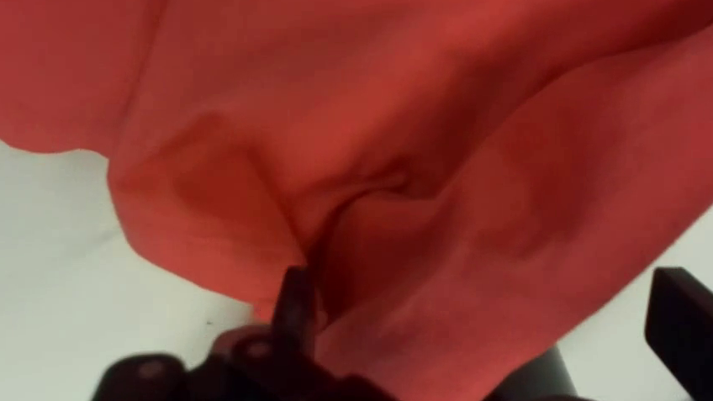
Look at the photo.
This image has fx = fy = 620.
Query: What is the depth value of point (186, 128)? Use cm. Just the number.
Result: 17.8
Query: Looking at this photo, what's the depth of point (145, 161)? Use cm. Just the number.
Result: 17.5
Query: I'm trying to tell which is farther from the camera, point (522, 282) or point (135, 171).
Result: point (135, 171)
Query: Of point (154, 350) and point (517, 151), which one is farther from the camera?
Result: point (154, 350)
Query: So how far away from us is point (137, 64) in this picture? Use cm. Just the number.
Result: 17.2
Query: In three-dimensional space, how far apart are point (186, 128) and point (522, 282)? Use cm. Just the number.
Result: 10.2
